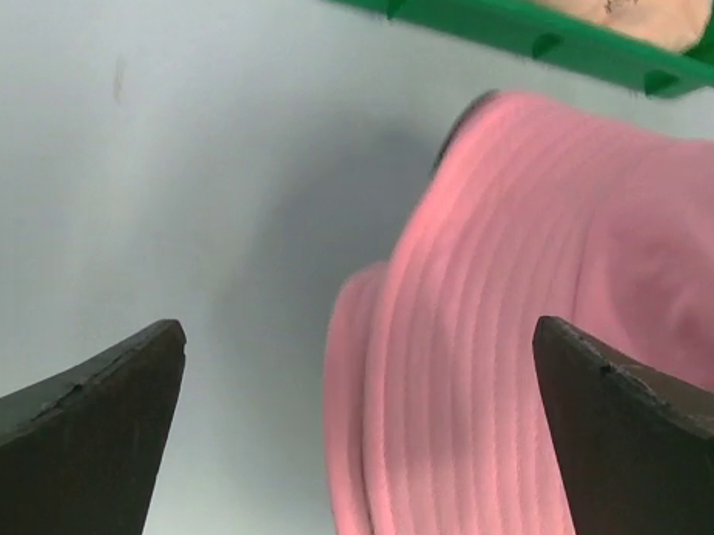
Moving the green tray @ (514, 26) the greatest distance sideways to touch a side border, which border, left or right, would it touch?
left
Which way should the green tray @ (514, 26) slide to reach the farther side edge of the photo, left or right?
left
